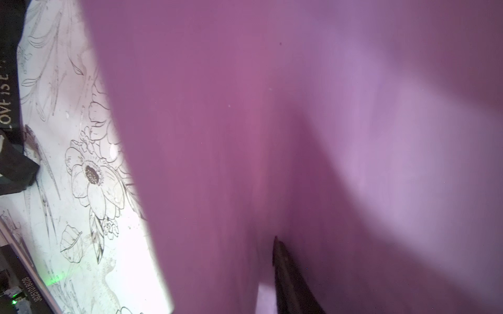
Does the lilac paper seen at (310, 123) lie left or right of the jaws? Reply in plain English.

From what I can see, right.

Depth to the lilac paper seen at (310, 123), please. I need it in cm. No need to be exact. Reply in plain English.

Around 9 cm.

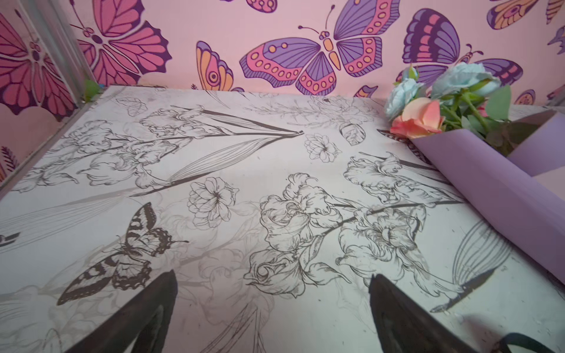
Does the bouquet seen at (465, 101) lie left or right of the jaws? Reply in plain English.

From what I can see, right.

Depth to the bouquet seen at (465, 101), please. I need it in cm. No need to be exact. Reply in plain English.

Around 30 cm.

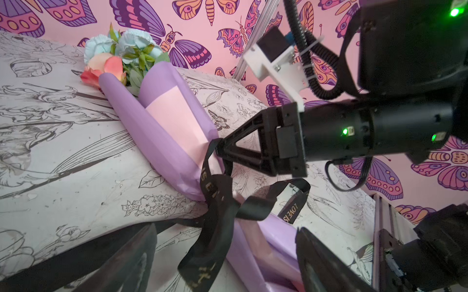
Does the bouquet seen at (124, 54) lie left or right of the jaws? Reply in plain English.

From what I can see, left.

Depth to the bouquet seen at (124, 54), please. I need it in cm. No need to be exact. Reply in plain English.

Around 32 cm.

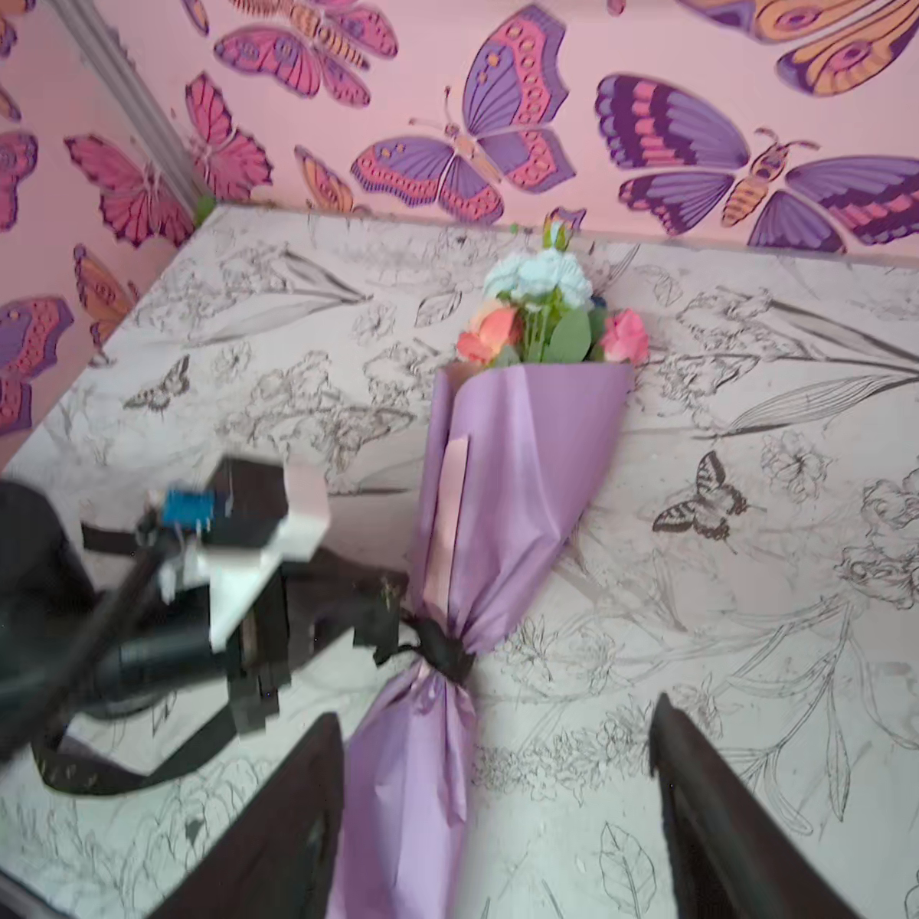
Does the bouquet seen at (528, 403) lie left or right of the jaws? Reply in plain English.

From what I can see, right.

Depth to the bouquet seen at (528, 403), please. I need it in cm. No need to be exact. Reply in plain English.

Around 40 cm.

